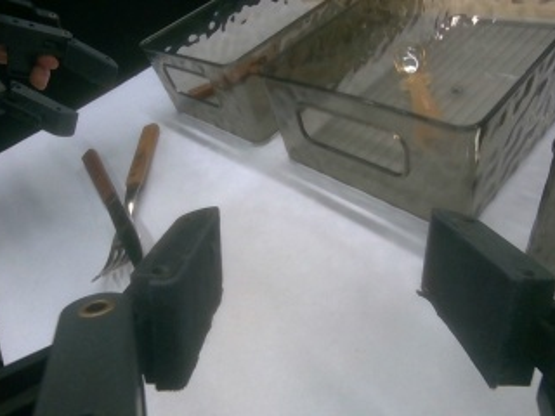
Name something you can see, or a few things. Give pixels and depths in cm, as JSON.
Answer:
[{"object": "fork", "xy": [137, 163], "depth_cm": 34.7}]

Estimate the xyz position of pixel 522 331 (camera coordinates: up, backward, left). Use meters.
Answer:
(-0.023, -0.069, -0.046)

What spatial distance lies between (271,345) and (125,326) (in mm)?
154

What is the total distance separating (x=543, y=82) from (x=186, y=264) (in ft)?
0.711

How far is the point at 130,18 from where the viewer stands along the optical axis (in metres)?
0.610

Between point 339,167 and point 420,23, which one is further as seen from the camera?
point 420,23

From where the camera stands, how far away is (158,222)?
297 mm

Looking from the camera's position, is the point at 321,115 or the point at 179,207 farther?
the point at 179,207

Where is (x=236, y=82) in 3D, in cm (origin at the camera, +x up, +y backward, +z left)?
(9.5, -28.6, 3.1)

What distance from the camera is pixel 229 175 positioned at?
31.3 centimetres

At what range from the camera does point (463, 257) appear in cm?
8.2

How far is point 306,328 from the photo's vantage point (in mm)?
204

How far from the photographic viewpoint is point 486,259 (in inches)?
2.92

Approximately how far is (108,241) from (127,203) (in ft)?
0.123

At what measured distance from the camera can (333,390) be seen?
178 millimetres

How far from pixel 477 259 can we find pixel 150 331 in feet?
0.218

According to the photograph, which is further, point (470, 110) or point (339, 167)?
point (470, 110)

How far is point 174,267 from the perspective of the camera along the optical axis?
0.233 ft
